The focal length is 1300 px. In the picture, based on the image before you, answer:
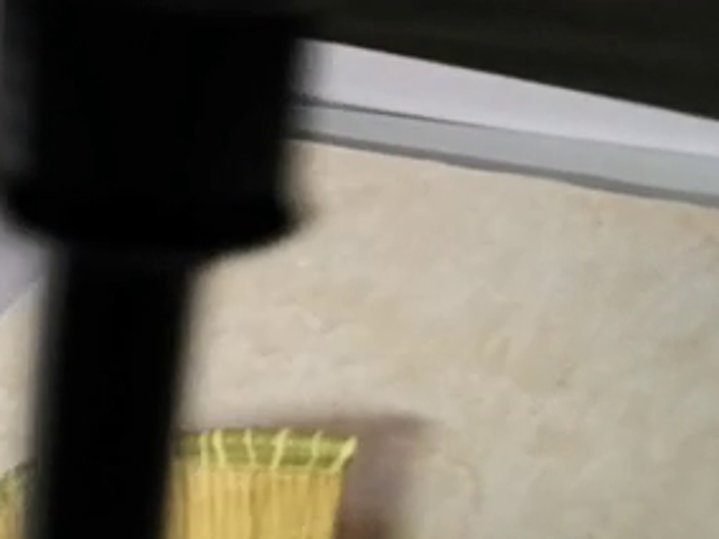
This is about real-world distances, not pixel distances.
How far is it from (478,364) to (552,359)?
0.110 feet

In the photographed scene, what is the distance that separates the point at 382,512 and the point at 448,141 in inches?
8.93

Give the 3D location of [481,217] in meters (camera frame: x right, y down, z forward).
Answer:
(0.056, -0.024, 0.599)

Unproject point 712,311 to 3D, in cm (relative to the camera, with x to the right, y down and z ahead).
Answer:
(13.3, 1.6, 48.7)

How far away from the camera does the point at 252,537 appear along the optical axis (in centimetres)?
50.1

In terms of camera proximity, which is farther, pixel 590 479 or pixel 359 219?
pixel 359 219

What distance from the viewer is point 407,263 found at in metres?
0.604

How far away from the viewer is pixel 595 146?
1.950ft

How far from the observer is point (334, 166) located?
2.276ft

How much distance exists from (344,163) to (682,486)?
0.995 feet

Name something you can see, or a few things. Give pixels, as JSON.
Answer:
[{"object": "runner", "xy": [141, 113]}]

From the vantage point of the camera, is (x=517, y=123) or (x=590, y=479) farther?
(x=517, y=123)

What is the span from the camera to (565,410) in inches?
19.43

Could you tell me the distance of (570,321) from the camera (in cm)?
52.4

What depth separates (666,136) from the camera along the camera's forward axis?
57.3 cm

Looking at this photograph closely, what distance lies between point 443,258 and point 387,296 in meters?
0.031

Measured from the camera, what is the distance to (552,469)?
47.7 cm
